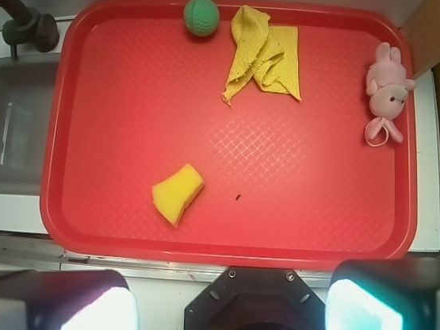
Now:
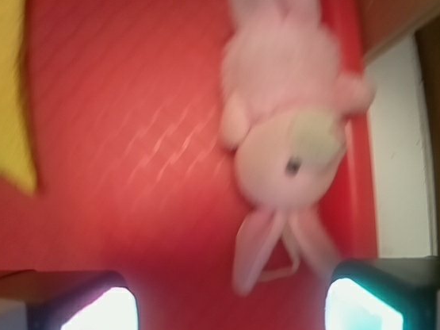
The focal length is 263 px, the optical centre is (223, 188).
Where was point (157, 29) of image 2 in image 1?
[343, 57]
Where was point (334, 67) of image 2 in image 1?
[404, 75]
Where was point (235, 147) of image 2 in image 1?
[372, 94]
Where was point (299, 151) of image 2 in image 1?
[394, 94]
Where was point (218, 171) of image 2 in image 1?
[359, 107]
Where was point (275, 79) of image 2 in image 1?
[387, 75]
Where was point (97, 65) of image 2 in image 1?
[323, 65]
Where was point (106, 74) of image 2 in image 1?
[325, 69]
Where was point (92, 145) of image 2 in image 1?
[318, 90]
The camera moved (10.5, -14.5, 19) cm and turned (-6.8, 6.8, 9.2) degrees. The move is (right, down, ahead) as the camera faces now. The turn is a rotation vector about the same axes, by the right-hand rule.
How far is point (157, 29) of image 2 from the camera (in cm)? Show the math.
Same point in image 1: (343, 57)
Lens distortion: too large to triangulate
Depth by eye: about 10.4 cm
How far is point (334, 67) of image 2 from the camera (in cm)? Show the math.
Same point in image 1: (404, 75)
Lens distortion: too large to triangulate
Depth by eye: about 8.4 cm
